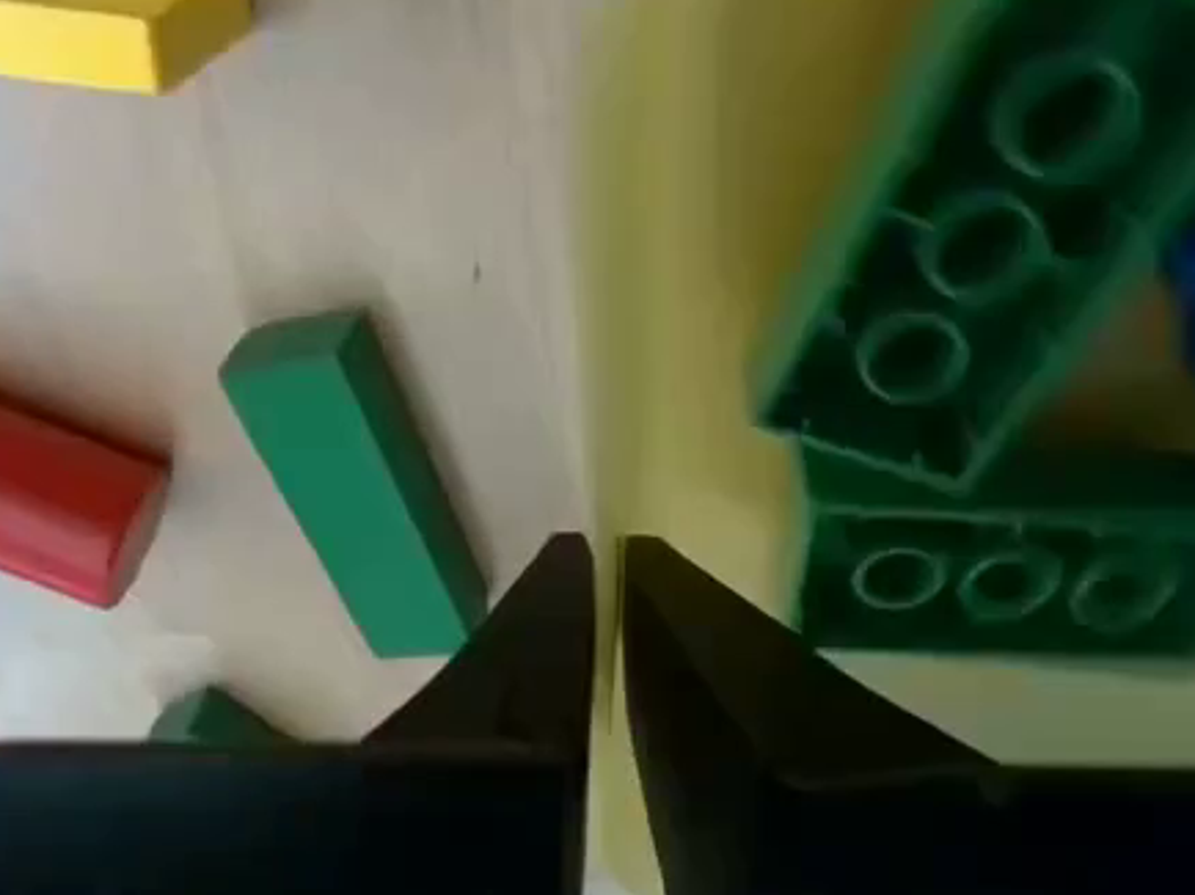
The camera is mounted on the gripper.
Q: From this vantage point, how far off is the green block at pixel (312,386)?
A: 14.5 centimetres
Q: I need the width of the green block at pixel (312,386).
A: 2.6 centimetres
